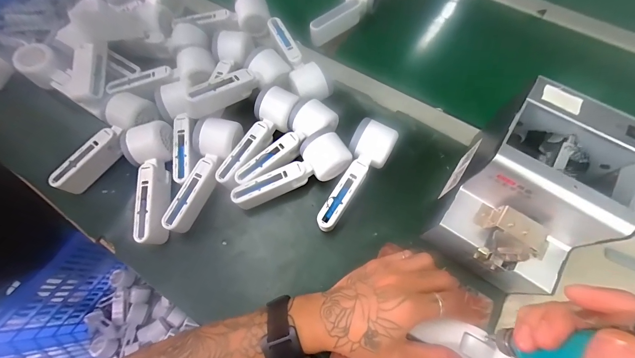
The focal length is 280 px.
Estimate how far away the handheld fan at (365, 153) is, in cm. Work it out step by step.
Opposite edges: (381, 123), (326, 232)
Real span: about 16.3 cm
Span in the image = sqrt((381 - 326)^2 + (232 - 123)^2) = 122 px
Distance = focal length * real span / span in the image = 280 * 16.3 / 122 = 37.4 cm
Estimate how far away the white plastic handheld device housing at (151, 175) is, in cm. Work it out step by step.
Opposite edges: (146, 122), (146, 243)
Real span: about 16.1 cm
Span in the image = 243 - 122 = 121 px
Distance = focal length * real span / span in the image = 280 * 16.1 / 121 = 37.3 cm
